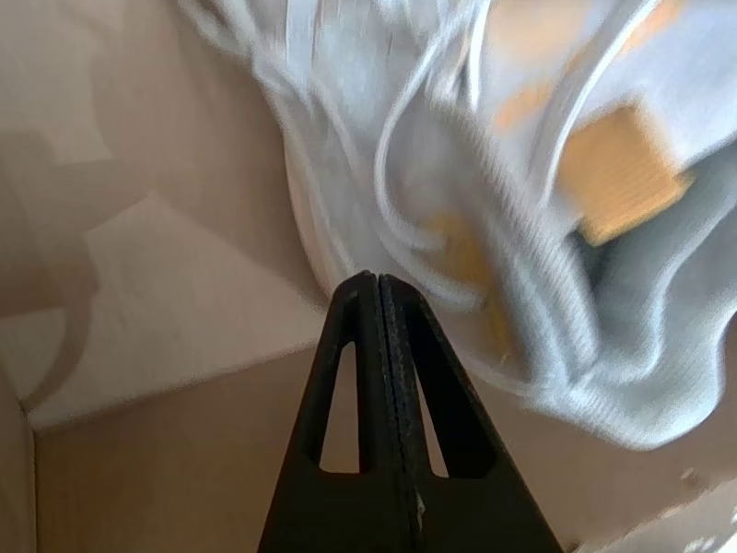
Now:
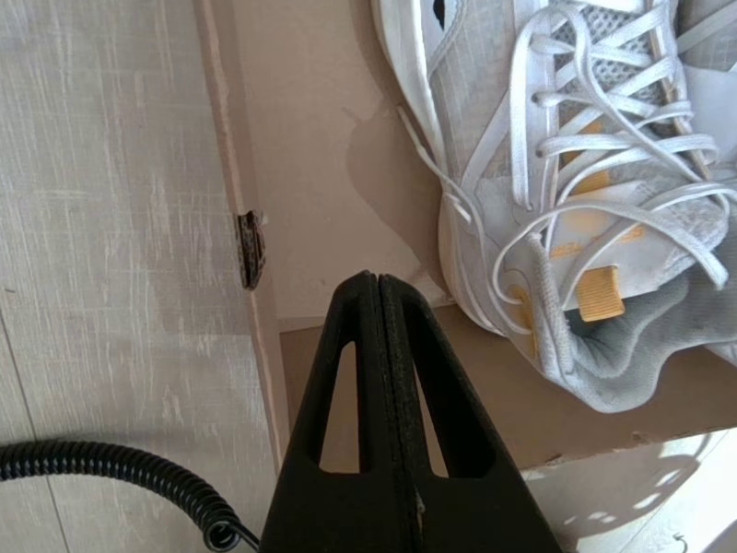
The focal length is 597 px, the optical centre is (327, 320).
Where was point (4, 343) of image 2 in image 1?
out of view
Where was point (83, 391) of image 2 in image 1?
out of view
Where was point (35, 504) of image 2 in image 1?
out of view
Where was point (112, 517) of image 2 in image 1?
out of view
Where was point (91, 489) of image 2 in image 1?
out of view
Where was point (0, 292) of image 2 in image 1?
out of view
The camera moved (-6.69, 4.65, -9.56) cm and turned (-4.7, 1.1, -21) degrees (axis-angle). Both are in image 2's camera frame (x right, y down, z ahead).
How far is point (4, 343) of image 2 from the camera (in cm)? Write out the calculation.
Match in image 1: out of view, so can't triangulate
Estimated depth ≈ 35.2 cm
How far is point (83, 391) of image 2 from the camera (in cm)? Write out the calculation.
Match in image 1: out of view, so can't triangulate
Estimated depth ≈ 39.2 cm
